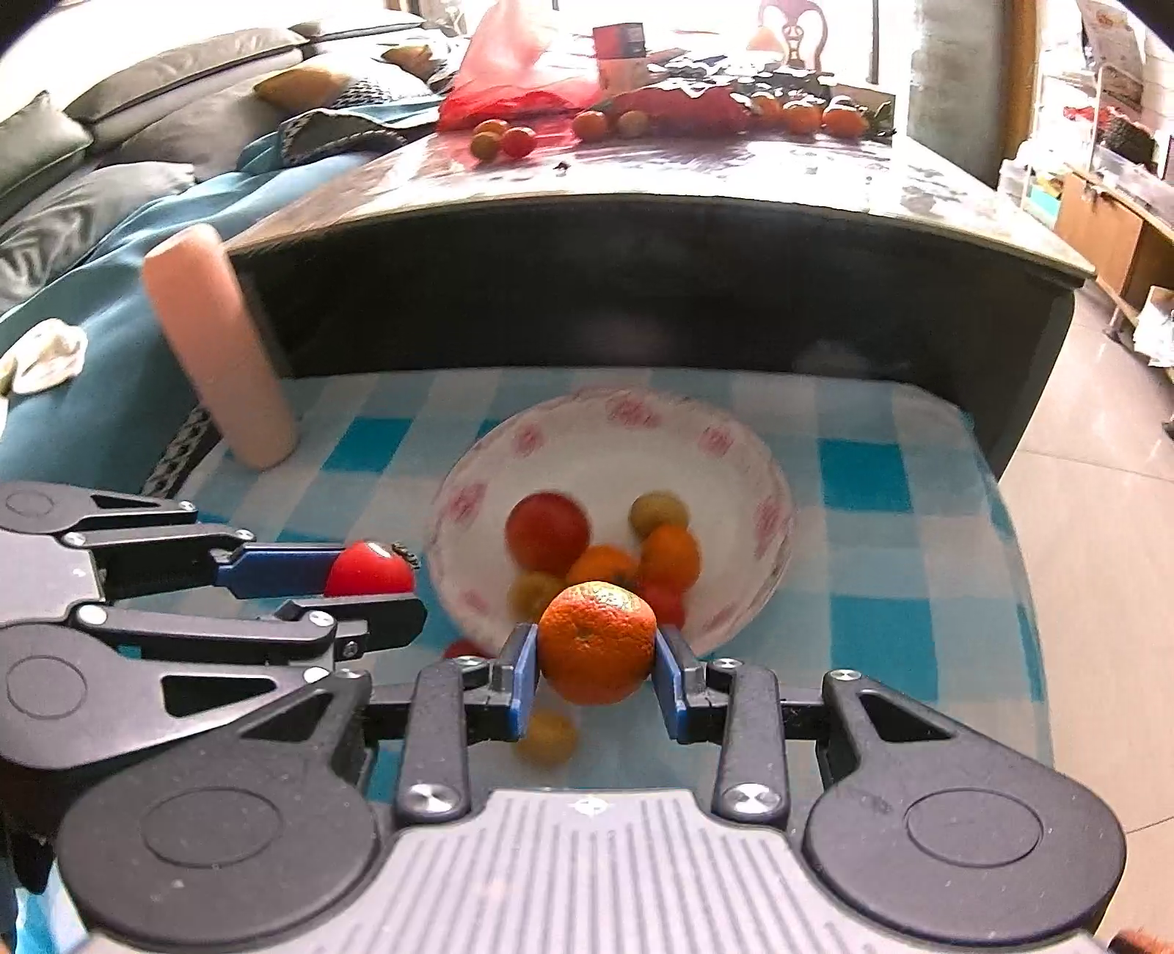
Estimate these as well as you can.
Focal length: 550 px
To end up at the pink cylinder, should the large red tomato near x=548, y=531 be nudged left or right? left
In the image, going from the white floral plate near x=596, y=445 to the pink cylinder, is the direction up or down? up
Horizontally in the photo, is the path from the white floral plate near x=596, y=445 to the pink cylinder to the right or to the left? left
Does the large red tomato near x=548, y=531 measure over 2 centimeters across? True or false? True
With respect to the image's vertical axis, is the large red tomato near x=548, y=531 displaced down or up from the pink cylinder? down
